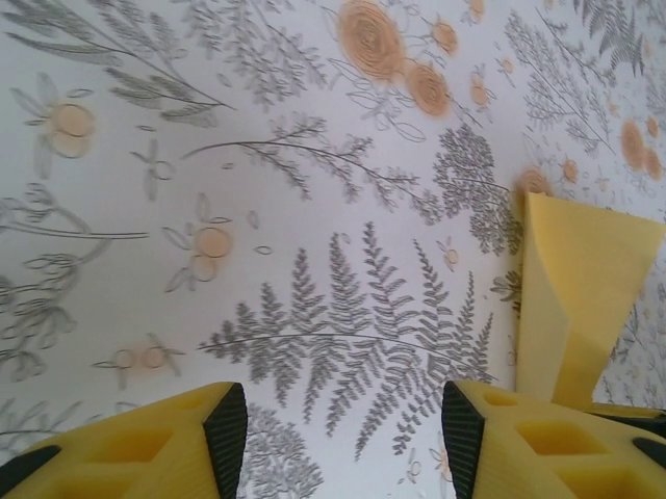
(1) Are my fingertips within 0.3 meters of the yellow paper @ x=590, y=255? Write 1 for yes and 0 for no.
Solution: 1
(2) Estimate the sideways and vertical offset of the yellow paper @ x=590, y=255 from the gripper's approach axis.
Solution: right 0.147 meters and down 0.034 meters
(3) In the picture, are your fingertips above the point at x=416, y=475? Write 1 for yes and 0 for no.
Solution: 1
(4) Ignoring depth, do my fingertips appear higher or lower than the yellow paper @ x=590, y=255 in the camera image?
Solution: lower
